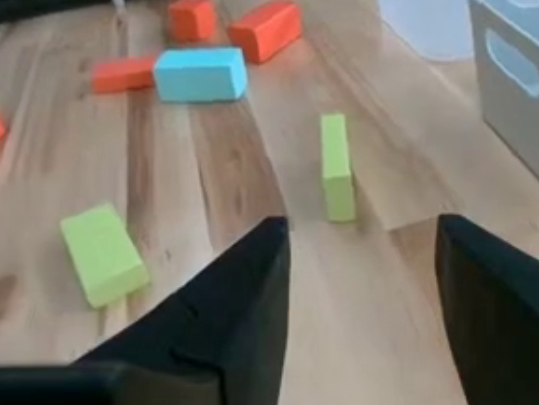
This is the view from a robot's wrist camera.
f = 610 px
What would you say the width of the lime green bar block seen at (109, 265) is?
[a] 3cm [b] 5cm

a

For this photo, is the red-orange bar block seen at (118, 75) or the lime green bar block seen at (109, 265) closer to the camera?
[a] the lime green bar block [b] the red-orange bar block

a

